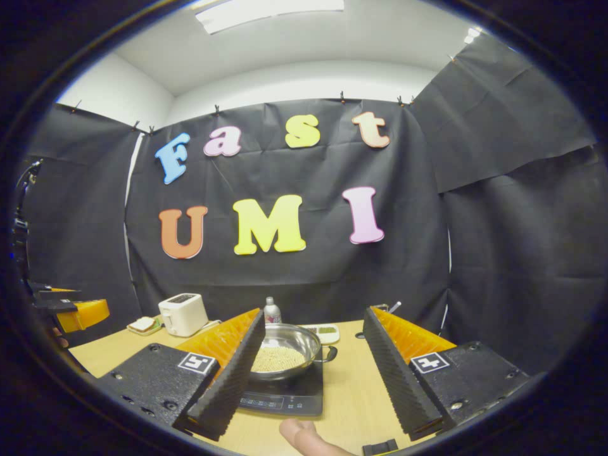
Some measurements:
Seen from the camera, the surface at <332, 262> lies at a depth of 0.929 m.
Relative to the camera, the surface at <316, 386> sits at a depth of 0.337 m.
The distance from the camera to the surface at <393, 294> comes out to 0.862 m.
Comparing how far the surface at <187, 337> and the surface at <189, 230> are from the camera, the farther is the surface at <189, 230>.
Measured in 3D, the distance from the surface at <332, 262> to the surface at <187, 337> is 0.762 m.
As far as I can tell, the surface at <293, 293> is 0.929 m from the camera.
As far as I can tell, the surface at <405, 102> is 1.039 m from the camera.
